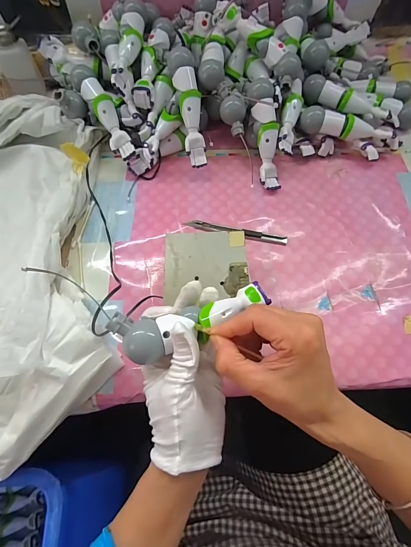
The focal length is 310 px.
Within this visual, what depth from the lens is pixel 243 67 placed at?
459mm

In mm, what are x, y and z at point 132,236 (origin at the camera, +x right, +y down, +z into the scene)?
(-99, -50, 414)

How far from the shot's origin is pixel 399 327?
35.1 cm

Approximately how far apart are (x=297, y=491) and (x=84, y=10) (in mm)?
812

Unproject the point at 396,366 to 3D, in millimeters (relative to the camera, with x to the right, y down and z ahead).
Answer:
(212, 104, 340)

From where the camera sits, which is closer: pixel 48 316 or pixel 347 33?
pixel 48 316

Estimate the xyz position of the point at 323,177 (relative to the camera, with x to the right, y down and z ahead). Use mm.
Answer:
(177, -144, 458)

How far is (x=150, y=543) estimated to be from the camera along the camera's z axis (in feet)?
0.778

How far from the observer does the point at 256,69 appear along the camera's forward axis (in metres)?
0.452

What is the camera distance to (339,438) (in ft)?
0.757

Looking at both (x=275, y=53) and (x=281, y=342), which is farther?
(x=275, y=53)

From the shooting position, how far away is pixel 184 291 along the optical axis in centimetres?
27.3

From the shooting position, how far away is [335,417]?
22.7cm

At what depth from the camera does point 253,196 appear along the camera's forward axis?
0.442 metres

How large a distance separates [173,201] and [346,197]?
0.249 m

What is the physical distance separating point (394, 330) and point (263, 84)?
1.175ft

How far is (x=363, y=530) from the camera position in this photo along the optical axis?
14.33 inches

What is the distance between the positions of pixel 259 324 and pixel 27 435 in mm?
267

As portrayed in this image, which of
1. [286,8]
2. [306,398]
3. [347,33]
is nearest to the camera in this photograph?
[306,398]

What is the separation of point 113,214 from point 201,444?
319 millimetres

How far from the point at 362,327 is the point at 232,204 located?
0.231 meters

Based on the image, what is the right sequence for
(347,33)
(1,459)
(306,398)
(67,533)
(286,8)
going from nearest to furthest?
(306,398) → (1,459) → (67,533) → (286,8) → (347,33)
